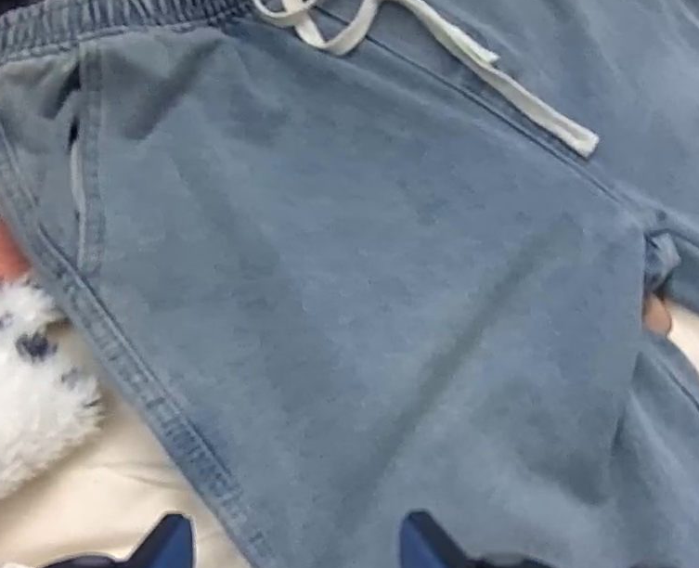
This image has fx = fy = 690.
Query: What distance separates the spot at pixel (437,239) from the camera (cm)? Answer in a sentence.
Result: Along the camera's viewing axis, the spot at pixel (437,239) is 34.1 cm out.
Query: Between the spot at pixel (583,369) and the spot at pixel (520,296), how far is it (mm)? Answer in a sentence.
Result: The distance separating the spot at pixel (520,296) and the spot at pixel (583,369) is roughly 48 mm.
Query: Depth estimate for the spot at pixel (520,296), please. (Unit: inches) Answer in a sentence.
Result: The camera is separated from the spot at pixel (520,296) by 13.1 in.
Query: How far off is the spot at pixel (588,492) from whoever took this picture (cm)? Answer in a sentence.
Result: In camera coordinates, the spot at pixel (588,492) has a depth of 30.9 cm.
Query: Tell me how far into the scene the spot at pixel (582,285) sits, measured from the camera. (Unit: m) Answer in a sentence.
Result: The estimated depth of the spot at pixel (582,285) from the camera is 0.334 m.
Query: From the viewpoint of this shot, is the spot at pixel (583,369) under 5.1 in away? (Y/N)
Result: N
